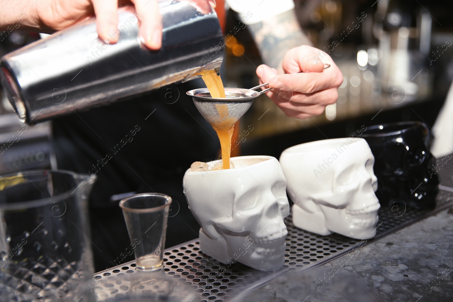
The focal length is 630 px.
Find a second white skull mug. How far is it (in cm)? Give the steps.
Location: (332, 186)
Endpoints: (305, 143), (366, 238)
Apparent span = sqrt((366 - 305)^2 + (238 - 143)^2) = 113 px
Real span: about 12.3 cm
Distance from the camera = focal length * real span / apparent span = 630 * 12.3 / 113 = 68.6 cm
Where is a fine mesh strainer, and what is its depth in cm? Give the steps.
Location: (226, 104)
Endpoints: (199, 110), (329, 66)
Apparent span = sqrt((329 - 199)^2 + (110 - 66)^2) = 137 px
Real span: about 14.8 cm
Distance from the camera = focal length * real span / apparent span = 630 * 14.8 / 137 = 68.1 cm
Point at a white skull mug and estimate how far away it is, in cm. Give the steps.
Location: (241, 211)
Endpoints: (217, 160), (266, 270)
Apparent span = sqrt((266 - 217)^2 + (270 - 160)^2) = 120 px
Real span: about 12.0 cm
Distance from the camera = focal length * real span / apparent span = 630 * 12.0 / 120 = 63.0 cm
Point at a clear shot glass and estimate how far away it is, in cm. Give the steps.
Location: (147, 227)
Endpoints: (145, 193), (149, 270)
Apparent span = sqrt((149 - 145)^2 + (270 - 193)^2) = 77 px
Real span: about 7.6 cm
Distance from the camera = focal length * real span / apparent span = 630 * 7.6 / 77 = 62.2 cm
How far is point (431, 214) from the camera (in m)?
0.73
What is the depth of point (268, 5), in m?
0.89
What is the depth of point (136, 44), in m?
0.58
